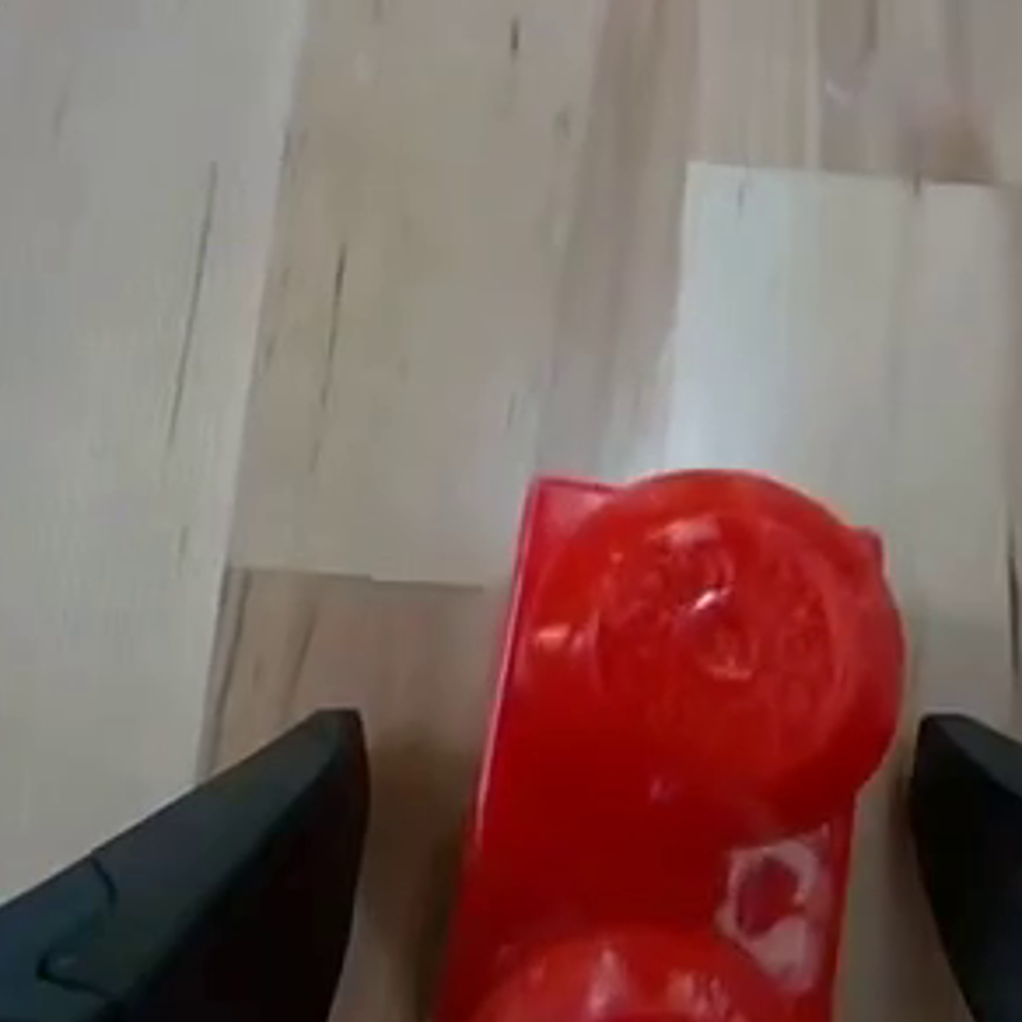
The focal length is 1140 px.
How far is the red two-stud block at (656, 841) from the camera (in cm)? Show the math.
True span ≈ 2.8 cm
Edges: (474, 823), (850, 862)
Span in pixels = √((850 − 474)² + (862 − 823)²) = 378 px
Depth = focal length × true span / span in pixels = 1140 × 2.8 / 378 = 8.4 cm
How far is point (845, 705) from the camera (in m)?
0.08
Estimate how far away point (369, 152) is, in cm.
12.3
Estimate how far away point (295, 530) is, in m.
0.11
